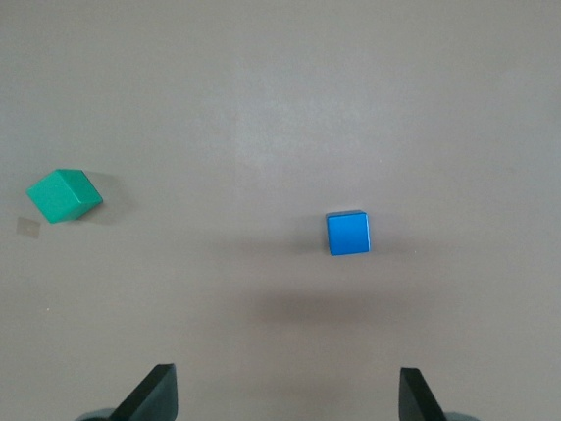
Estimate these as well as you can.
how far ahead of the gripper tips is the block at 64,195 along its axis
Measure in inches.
11.9
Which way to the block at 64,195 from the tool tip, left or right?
left
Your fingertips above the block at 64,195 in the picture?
no
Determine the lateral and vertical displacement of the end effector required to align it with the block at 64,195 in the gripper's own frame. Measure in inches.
11.4 left, 3.0 up
